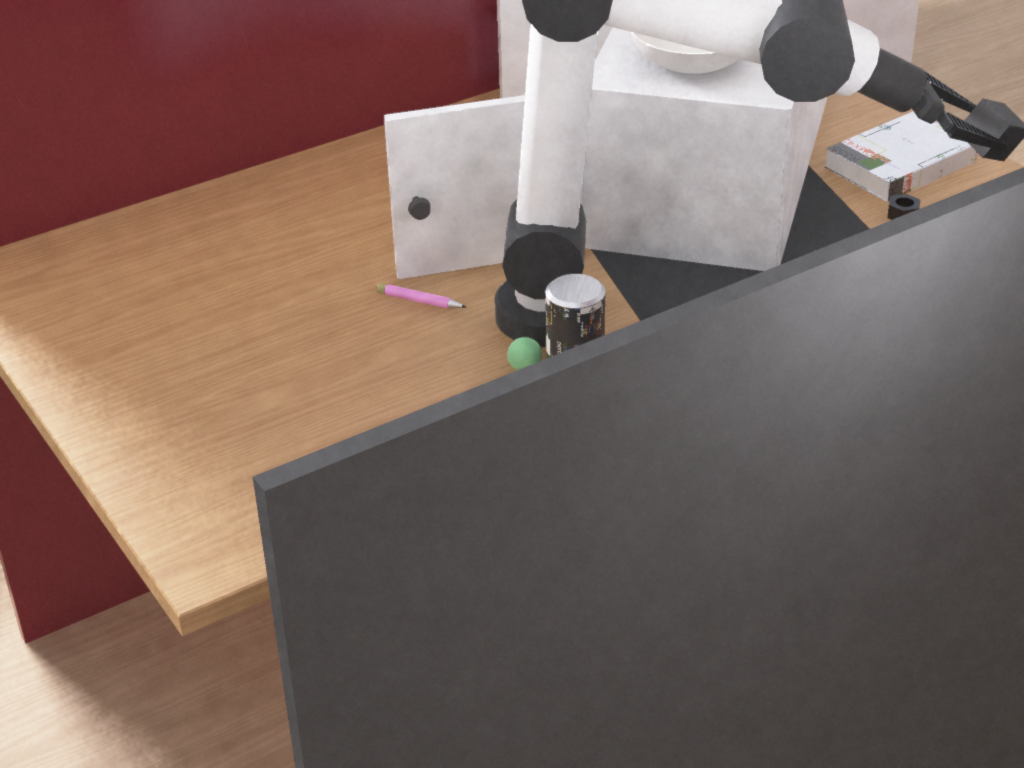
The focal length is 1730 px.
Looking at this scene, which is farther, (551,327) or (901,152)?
(901,152)

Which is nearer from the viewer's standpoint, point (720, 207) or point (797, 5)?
point (797, 5)

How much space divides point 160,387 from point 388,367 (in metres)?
0.262

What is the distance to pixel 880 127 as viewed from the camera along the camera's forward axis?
2.374 m

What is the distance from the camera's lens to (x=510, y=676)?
1.517 metres

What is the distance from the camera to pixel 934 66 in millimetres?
4048

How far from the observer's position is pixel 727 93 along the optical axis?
80.49 inches

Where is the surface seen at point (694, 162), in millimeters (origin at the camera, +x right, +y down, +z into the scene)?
(220, -267, 2081)

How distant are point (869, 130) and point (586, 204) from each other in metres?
0.466

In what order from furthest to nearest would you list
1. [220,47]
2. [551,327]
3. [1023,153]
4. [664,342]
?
1. [1023,153]
2. [220,47]
3. [551,327]
4. [664,342]

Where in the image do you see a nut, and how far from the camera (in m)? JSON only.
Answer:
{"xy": [902, 205], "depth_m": 2.248}

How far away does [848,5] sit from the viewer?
3790 mm

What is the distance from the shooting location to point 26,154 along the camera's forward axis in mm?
2190

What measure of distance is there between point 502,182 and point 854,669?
715mm

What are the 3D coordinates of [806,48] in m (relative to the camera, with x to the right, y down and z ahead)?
(0.292, -0.333, 1.713)

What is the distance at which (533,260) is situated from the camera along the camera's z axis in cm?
196.3

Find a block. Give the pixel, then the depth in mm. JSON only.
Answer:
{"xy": [997, 127], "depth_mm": 1858}

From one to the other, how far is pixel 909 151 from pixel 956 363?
0.729 meters

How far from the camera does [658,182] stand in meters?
2.111
